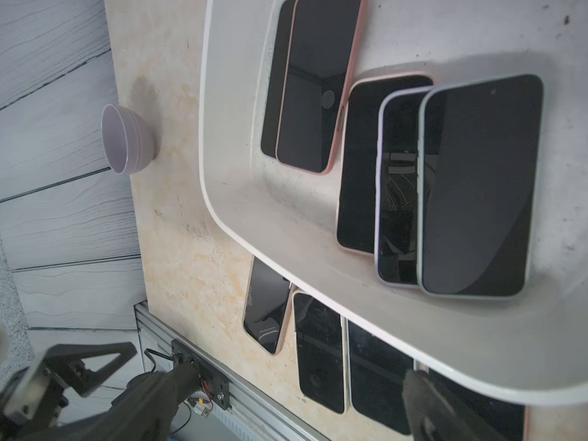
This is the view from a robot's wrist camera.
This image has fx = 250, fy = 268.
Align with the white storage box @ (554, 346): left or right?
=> right
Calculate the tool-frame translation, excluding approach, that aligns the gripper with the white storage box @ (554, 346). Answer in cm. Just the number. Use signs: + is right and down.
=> [16.6, 4.3]
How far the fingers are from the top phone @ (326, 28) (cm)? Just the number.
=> 27.4
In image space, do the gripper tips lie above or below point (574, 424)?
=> above
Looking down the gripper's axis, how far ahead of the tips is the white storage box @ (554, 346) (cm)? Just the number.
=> 4.8
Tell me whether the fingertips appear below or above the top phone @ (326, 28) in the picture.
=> below
